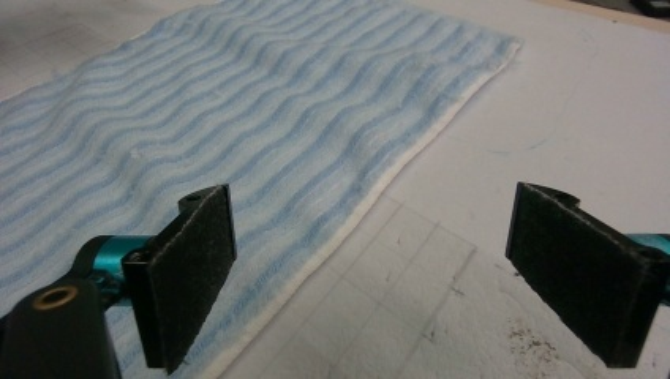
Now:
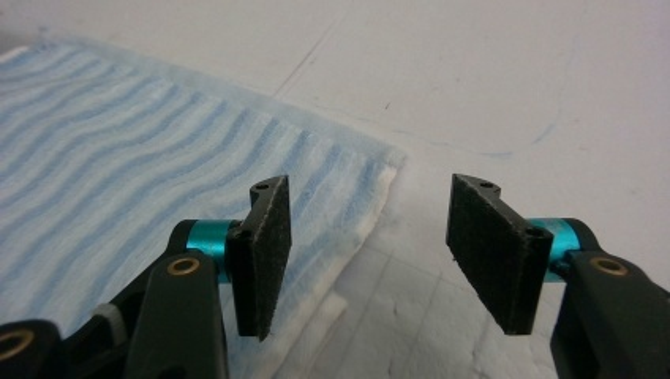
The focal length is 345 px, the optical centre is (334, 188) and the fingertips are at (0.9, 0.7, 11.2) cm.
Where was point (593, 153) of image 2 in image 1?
[574, 163]
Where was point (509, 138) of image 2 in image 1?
[509, 142]
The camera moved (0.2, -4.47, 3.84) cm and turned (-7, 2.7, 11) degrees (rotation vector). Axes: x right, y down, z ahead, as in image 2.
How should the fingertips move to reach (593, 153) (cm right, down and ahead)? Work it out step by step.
Same point in image 1: (574, 163)
Lens distortion: small
Without the rotation = (574, 163) rotated by (7, -2.7, -11) degrees = (543, 78)
Parallax in y = 78 - 153 = -75 px
Pixels from centre = 78 - 188 = -110 px
Depth = (focal length * move down - pixels from centre * move ahead) / parallax = (345 * (-4.47) - (-110) * 3.84) / (-75) = (-1542.15 - (-422.4)) / (-75) = -1119.75 / (-75) = 14.9 cm
Right of the camera = (x - centre x) * depth / focal length = (593 - 334) * 14.9 / 345 = 11.2 cm
Down from the camera = (y - centre y) * depth / focal length = (153 - 188) * 14.9 / 345 = -1.5 cm
From the fingertips = (right, down, depth) - fingertips = (11.2, -1.5, 14.9) - (0.9, 0.7, 11.2) = (10.3, -2.2, 3.7) cm
Between the fingers? no
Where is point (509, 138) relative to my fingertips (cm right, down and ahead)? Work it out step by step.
Same point in image 1: (509, 142)
Lens distortion: small
Without the rotation = (509, 142) rotated by (7, -2.7, -11) degrees = (478, 68)
Parallax in y = 68 - 138 = -70 px
Pixels from centre = 68 - 188 = -120 px
Depth = (focal length * move down - pixels from centre * move ahead) / parallax = (345 * (-4.47) - (-120) * 3.84) / (-70) = (-1542.15 - (-460.8)) / (-70) = -1081.35 / (-70) = 15.4 cm
Right of the camera = (x - centre x) * depth / focal length = (509 - 334) * 15.4 / 345 = 7.8 cm
Down from the camera = (y - centre y) * depth / focal length = (138 - 188) * 15.4 / 345 = -2.2 cm
From the fingertips = (right, down, depth) - fingertips = (7.8, -2.2, 15.4) - (0.9, 0.7, 11.2) = (6.9, -2.9, 4.2) cm
Between the fingers? no
